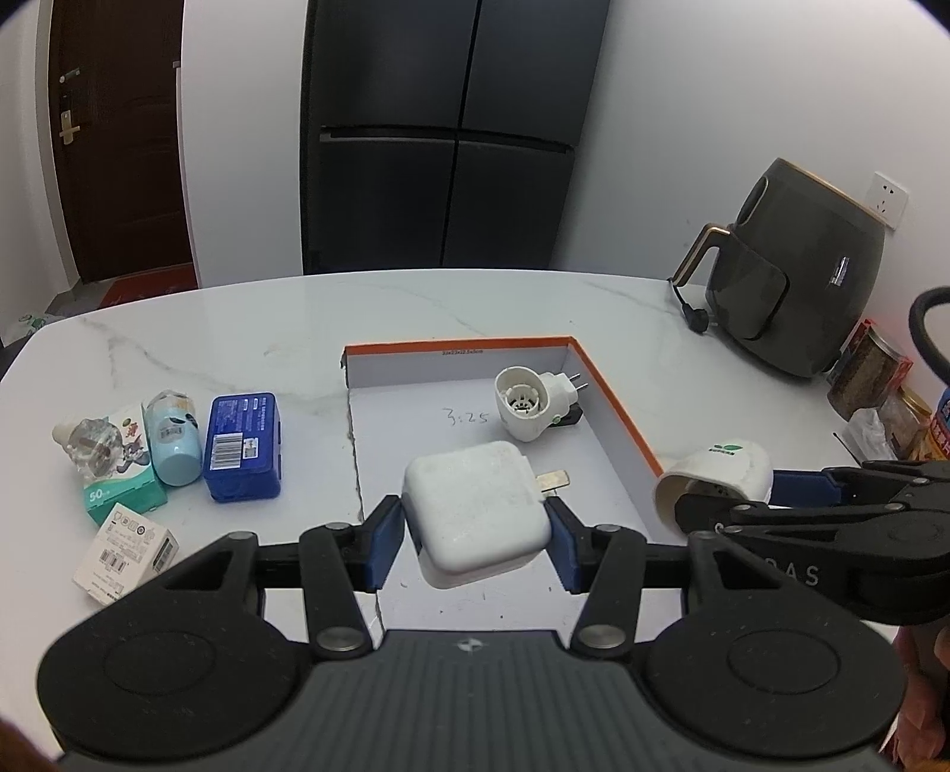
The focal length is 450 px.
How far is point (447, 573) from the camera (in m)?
0.12
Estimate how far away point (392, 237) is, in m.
1.31
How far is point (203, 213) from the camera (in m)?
1.01
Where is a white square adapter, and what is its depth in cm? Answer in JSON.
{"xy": [473, 505], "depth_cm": 12.8}
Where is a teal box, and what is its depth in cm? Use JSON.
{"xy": [133, 486], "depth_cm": 26.0}
